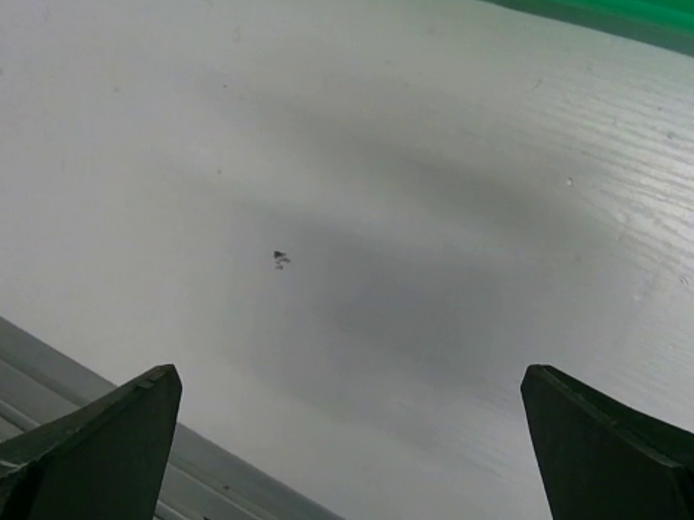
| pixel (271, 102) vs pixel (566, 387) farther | pixel (271, 102) |
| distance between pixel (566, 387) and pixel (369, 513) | 197 mm |
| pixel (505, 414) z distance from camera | 256 mm |
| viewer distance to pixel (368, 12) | 258 mm |
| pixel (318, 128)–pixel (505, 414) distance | 157 mm |
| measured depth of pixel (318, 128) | 273 mm |
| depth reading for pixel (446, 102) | 250 mm |
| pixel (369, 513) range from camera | 287 mm |
